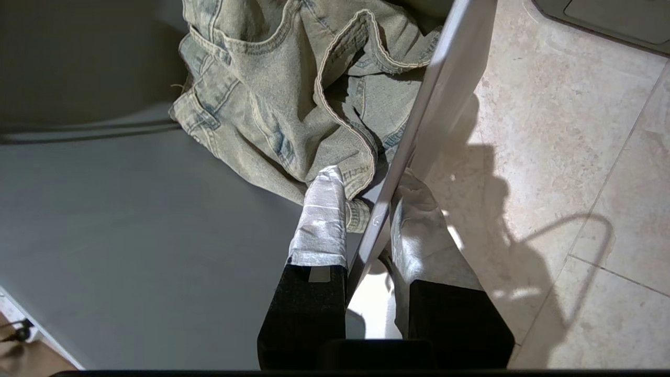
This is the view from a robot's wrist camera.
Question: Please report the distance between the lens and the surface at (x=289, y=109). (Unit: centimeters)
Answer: ~30.5 centimeters.

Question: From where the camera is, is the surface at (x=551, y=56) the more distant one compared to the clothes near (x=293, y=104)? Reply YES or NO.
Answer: YES.

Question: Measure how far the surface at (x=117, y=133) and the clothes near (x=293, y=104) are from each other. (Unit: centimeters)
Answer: ~17.8 centimeters.

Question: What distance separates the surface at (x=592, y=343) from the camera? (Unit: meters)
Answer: ~0.635 meters.

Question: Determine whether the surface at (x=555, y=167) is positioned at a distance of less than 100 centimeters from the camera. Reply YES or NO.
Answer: YES.

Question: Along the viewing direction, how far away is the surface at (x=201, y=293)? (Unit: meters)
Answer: ~0.215 meters.

